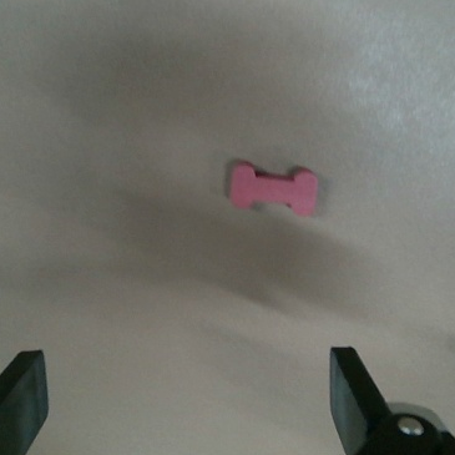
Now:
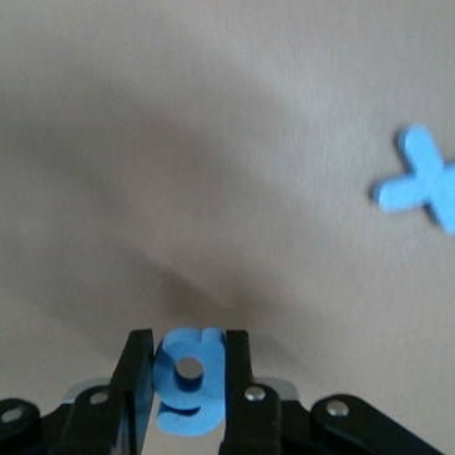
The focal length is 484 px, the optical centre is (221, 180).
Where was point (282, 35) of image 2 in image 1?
[369, 249]
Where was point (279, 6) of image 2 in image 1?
[363, 228]
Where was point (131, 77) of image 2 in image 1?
[253, 300]
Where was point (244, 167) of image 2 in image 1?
[356, 350]
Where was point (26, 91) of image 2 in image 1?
[176, 322]
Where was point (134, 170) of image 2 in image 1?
[269, 364]
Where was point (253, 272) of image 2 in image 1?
hidden
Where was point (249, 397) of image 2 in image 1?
on the gripper
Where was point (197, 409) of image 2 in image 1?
out of view
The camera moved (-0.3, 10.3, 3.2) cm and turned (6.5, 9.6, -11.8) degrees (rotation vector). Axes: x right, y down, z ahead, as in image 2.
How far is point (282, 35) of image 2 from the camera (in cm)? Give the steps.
In image 1: (369, 249)
Lens distortion: small
Corrected for the turn = (369, 249) rotated by (-6.5, -9.6, 11.8) degrees = (265, 323)
Parallax in y = 323 - 35 = 288 px
Pixels from centre = 323 - 180 = 143 px
Depth = (focal length * move down - pixels from centre * move ahead) / parallax = (484 * 10.3 - 143 * 3.2) / 288 = (4985.2 - 457.6) / 288 = 4527.6 / 288 = 15.7 cm
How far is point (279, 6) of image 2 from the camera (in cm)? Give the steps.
In image 1: (363, 228)
Lens distortion: small
Corrected for the turn = (363, 228) rotated by (-6.5, -9.6, 11.8) degrees = (263, 301)
Parallax in y = 301 - 6 = 295 px
Pixels from centre = 301 - 180 = 121 px
Depth = (focal length * move down - pixels from centre * move ahead) / parallax = (484 * 10.3 - 121 * 3.2) / 295 = (4985.2 - 387.2) / 295 = 4598 / 295 = 15.6 cm
